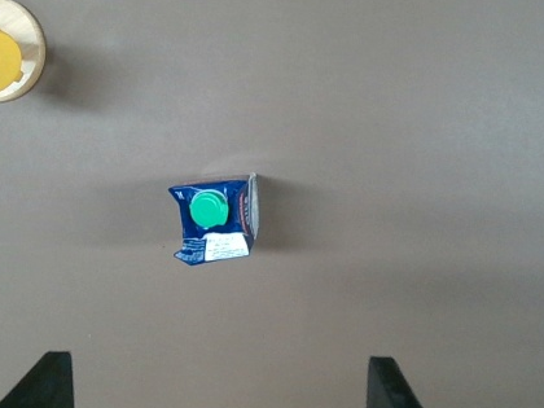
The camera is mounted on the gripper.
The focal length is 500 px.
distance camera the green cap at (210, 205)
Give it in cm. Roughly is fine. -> 44
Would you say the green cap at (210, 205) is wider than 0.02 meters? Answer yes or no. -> yes
